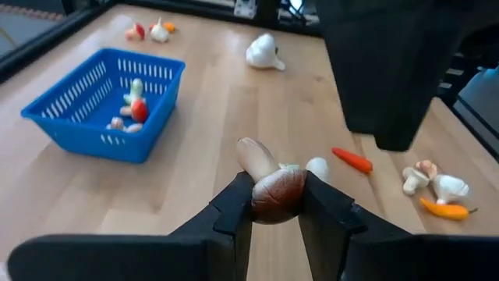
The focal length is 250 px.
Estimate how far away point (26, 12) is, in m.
2.27
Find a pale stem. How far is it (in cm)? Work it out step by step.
Location: (256, 157)
Endpoints: (241, 166), (267, 148)
Span in the image = √((267 - 241)² + (166 - 148)²) = 32 px
Real span ≈ 1.3 cm
Distance from the camera = focal length · real span / span in the image = 250 · 1.3 / 32 = 10.2 cm
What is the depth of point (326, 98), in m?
0.43
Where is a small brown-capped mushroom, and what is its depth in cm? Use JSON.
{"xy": [273, 196], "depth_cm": 8.8}
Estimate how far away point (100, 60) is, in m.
0.32
